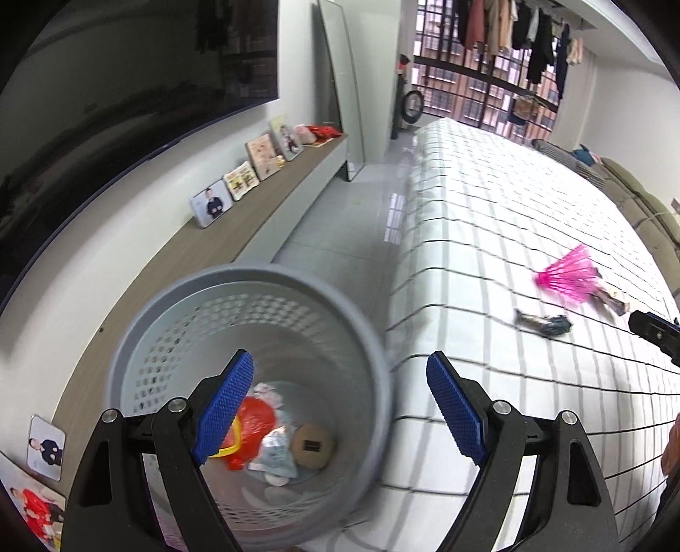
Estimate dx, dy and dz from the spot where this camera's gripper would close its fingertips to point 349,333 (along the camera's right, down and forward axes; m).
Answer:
(0.009, 0.005, 0.085)

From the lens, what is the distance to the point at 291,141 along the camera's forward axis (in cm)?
121.1

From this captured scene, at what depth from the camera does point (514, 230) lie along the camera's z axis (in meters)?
0.285

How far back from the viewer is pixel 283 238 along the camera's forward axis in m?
1.055

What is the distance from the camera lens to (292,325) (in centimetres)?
29.7

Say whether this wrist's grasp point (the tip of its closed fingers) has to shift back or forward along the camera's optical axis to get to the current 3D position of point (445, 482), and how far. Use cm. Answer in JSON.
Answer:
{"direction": "back", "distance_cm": 2.0}

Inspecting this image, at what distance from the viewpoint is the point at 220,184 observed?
83.5 cm

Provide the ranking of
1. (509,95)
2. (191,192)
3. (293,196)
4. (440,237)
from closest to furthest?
1. (440,237)
2. (191,192)
3. (293,196)
4. (509,95)

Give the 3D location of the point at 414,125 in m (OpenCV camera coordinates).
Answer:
(1.064, -2.281, 3.086)

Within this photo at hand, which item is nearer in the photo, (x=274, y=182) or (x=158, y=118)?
(x=158, y=118)

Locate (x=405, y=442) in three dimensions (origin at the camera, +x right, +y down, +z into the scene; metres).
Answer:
(0.039, 0.093, 0.131)

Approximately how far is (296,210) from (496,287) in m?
1.007

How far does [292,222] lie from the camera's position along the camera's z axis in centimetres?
110.1

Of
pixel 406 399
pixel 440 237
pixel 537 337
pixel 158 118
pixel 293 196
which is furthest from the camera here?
pixel 293 196

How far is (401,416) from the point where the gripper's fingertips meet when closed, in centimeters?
6.5

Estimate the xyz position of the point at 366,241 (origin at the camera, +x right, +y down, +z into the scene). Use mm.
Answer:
(144, -234, 1375)

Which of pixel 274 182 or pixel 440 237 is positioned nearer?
pixel 440 237

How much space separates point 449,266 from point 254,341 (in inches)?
9.89

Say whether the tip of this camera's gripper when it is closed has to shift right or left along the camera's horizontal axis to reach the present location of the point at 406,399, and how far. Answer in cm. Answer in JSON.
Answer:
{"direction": "right", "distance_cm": 4.4}

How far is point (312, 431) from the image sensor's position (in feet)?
1.115

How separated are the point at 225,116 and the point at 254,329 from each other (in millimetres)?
852

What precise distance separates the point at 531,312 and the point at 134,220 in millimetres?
931

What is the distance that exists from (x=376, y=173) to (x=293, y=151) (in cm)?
97.7

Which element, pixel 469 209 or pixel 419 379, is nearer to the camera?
pixel 419 379

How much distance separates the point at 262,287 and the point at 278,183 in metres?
0.917

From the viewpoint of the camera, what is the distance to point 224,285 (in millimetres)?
254

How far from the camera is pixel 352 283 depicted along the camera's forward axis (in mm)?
1171
